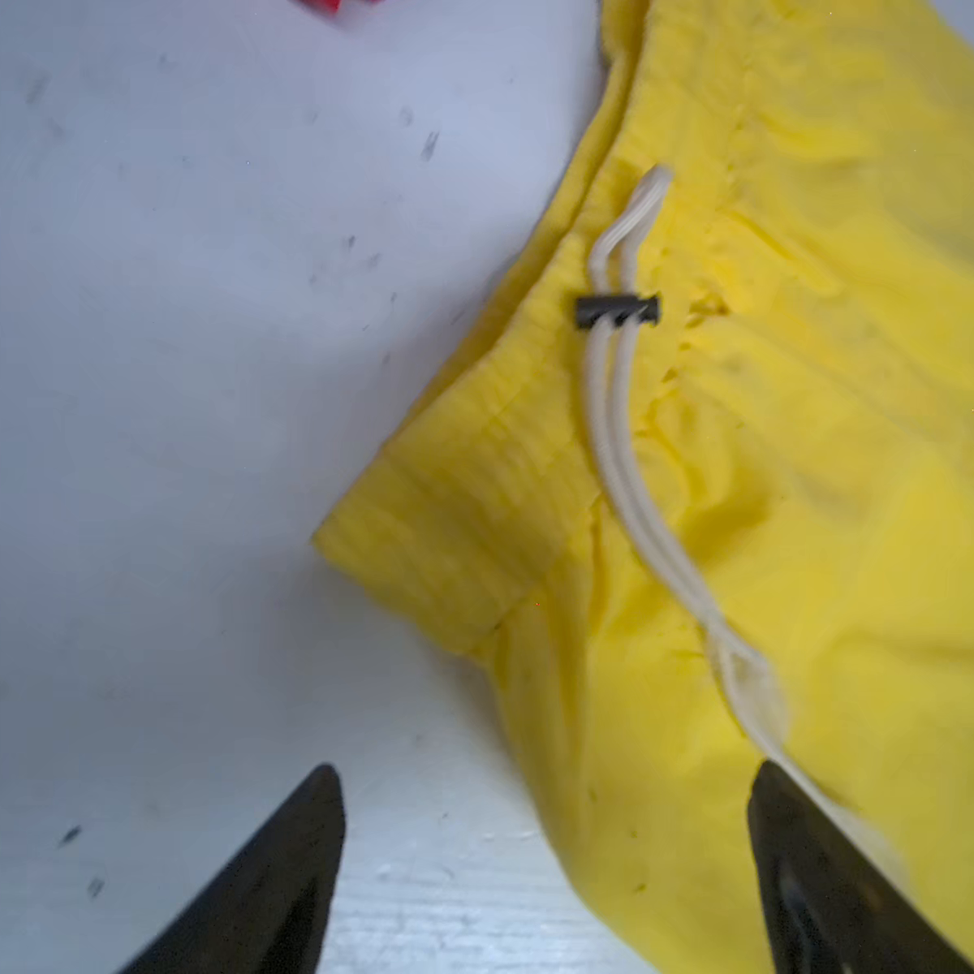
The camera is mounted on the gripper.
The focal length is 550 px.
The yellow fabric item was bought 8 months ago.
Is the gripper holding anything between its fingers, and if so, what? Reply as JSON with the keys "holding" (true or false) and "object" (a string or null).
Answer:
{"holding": false, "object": null}
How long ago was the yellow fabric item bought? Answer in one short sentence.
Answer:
It was bought 8 months ago.
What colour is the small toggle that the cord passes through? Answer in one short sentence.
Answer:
The toggle is black.
In 3D, how far are the fingertips from the white drawstring near (618, 439)? Use mm. Return JSON.
Answer:
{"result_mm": 80}
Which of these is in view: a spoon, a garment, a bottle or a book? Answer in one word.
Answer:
Garment
